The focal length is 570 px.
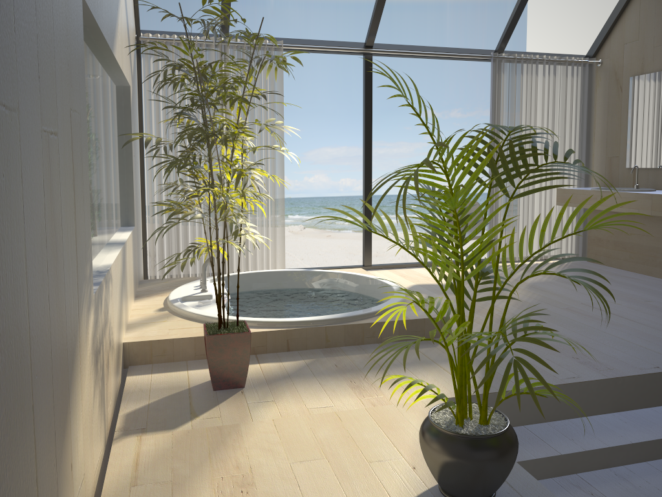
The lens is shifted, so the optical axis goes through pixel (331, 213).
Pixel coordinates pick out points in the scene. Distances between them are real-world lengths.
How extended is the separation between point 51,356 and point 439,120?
1537 centimetres

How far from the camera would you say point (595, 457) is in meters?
2.40

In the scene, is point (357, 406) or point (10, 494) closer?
point (10, 494)

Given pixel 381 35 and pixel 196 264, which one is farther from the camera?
pixel 381 35

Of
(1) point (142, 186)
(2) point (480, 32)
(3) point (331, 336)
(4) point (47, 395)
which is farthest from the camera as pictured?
(2) point (480, 32)

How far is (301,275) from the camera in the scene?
4.66m

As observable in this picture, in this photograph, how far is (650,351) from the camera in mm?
3113

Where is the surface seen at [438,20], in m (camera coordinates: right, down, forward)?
(2.94, -5.29, 15.65)

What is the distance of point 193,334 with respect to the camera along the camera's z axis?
3018 millimetres

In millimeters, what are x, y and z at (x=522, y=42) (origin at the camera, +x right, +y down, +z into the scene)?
(5196, -4667, 15567)

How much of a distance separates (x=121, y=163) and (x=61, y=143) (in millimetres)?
2366

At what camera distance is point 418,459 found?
1985mm

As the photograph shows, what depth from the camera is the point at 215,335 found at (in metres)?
2.54

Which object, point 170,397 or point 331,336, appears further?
point 331,336

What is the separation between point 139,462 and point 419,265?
404 cm

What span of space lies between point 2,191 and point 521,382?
1373 mm

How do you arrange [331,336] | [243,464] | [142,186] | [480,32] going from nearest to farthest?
[243,464] < [331,336] < [142,186] < [480,32]

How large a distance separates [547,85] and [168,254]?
4039 mm

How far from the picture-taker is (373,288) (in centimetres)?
433

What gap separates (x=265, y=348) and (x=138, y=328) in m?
0.71

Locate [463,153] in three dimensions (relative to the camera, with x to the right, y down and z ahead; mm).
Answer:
(343, -158, 1486)

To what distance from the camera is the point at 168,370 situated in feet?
9.34

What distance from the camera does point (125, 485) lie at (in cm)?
182
